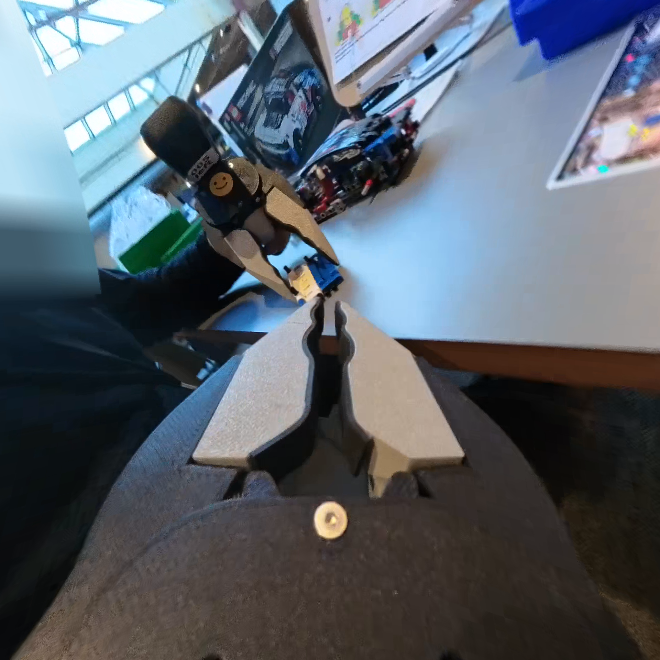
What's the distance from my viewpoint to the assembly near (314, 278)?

28.2 centimetres

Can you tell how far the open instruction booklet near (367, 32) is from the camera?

51.6 centimetres

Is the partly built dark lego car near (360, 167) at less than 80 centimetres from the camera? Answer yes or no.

yes

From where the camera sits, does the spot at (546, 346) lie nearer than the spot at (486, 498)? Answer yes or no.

no

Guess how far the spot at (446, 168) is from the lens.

26.7 centimetres

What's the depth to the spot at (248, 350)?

9.8 centimetres

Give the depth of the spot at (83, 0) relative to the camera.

425.4 centimetres

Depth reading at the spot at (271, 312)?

32.3 centimetres

